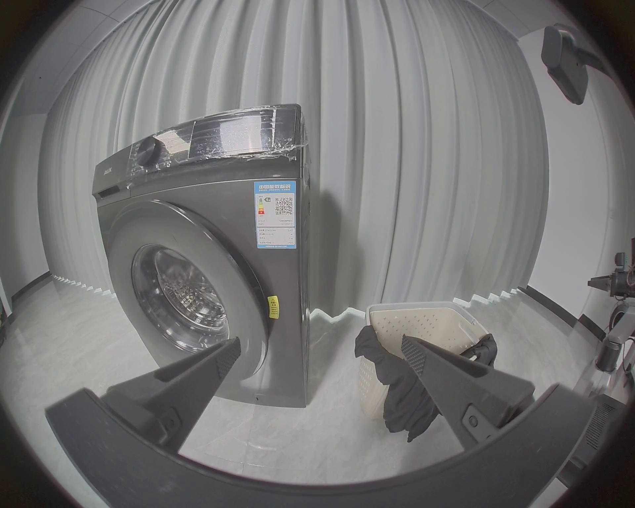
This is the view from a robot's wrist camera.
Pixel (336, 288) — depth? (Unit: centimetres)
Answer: 91 centimeters
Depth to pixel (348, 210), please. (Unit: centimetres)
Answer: 79 centimeters
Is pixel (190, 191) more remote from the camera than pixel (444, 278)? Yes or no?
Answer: no
